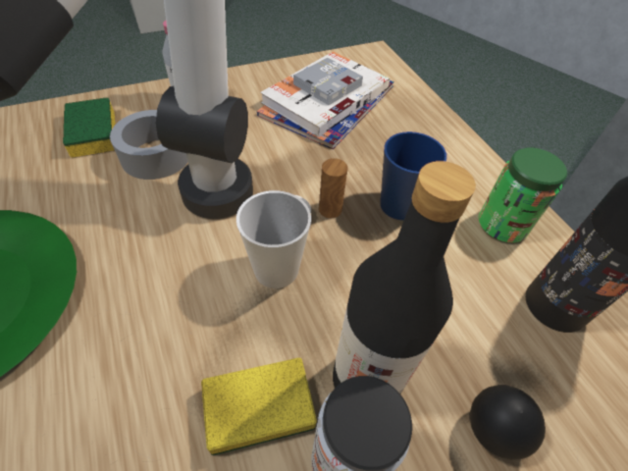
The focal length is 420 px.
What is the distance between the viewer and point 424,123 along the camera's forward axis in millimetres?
749

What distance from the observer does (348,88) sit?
0.730 metres

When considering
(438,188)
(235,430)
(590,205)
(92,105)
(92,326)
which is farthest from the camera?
(590,205)

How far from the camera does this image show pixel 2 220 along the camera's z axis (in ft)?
1.825

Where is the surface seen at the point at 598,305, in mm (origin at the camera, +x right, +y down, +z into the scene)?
(306, 76, 451)

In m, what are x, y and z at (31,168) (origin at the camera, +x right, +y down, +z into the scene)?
(-0.429, -0.102, 0.637)

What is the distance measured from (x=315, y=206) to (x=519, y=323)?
30.8 centimetres

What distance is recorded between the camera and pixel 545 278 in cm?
48.9

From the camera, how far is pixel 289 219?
20.03 inches

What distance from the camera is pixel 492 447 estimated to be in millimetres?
386

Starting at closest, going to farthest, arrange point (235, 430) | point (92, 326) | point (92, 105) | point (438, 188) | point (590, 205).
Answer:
point (438, 188) → point (235, 430) → point (92, 326) → point (92, 105) → point (590, 205)

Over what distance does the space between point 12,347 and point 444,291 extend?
0.454 meters

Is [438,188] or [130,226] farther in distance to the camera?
[130,226]

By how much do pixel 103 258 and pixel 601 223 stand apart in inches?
22.30

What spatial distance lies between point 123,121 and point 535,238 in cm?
63.3

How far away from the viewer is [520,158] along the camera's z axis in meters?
0.520

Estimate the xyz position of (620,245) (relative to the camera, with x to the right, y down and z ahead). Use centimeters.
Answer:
(28.4, 1.0, 38.8)

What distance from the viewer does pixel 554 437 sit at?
43.0cm

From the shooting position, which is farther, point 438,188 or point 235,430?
point 235,430

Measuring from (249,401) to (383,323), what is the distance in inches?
7.74

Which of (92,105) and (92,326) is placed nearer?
(92,326)

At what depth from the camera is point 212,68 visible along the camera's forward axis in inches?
17.93

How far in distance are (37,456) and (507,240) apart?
0.596 meters
